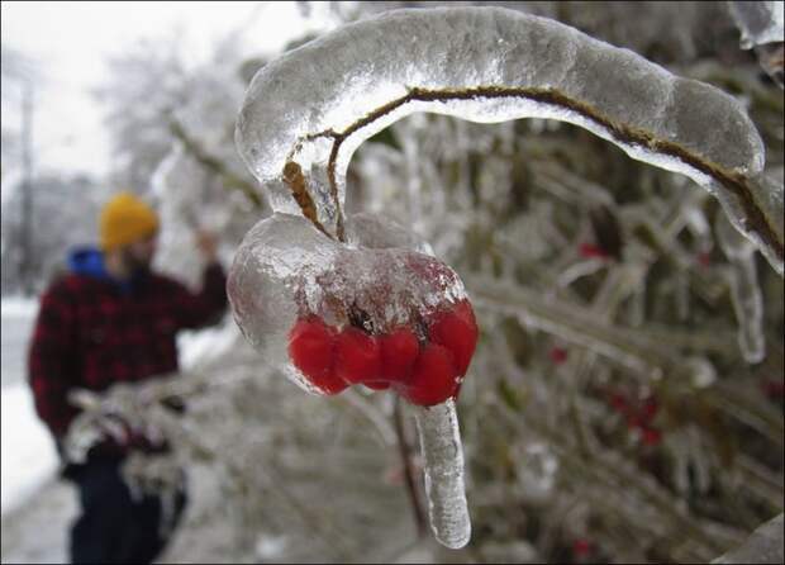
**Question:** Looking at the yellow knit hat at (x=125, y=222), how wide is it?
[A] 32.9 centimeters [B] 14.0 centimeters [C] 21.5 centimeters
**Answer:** [C] 21.5 centimeters

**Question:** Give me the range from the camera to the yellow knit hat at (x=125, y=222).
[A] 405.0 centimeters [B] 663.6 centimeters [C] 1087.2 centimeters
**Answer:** [A] 405.0 centimeters

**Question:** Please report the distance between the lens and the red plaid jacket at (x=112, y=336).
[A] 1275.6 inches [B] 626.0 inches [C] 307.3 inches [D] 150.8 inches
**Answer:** [D] 150.8 inches

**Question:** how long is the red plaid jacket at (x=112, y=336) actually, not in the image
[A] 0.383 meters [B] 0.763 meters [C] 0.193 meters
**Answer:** [B] 0.763 meters

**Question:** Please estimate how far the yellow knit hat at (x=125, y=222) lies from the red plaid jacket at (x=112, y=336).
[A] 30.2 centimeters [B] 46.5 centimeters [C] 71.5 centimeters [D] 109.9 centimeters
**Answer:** [B] 46.5 centimeters

